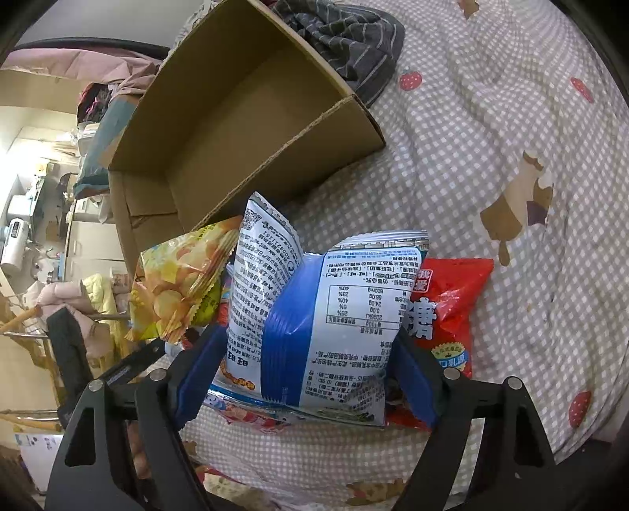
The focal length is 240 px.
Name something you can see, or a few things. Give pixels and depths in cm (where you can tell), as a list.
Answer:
- yellow chip bag (177, 283): 12.5 cm
- blue-white snack bag (315, 315): 8.5 cm
- checked bedspread (511, 138)
- cardboard box (220, 130): 25.2 cm
- red snack bag (448, 311): 9.6 cm

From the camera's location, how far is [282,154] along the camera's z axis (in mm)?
116

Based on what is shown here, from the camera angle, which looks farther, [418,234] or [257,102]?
[257,102]

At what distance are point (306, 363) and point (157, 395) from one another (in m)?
0.054

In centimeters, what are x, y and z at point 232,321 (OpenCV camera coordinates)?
(-2.9, 2.5, 9.4)

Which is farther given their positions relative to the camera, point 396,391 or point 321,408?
point 396,391

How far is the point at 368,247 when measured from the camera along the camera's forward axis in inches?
4.11

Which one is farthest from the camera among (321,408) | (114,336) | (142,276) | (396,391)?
(114,336)

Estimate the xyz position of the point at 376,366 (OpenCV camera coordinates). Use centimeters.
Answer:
(2.7, 4.0, 8.3)

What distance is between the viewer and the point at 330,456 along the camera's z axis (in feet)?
0.497

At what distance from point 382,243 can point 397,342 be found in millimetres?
44

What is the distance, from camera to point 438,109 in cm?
12.3

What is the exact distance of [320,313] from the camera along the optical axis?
0.085 m

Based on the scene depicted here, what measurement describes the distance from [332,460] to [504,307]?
17.0 centimetres

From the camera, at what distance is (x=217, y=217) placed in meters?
0.148

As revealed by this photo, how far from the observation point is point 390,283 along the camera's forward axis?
0.091 m

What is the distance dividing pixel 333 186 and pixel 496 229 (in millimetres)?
117

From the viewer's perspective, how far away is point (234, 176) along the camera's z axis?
0.249 meters
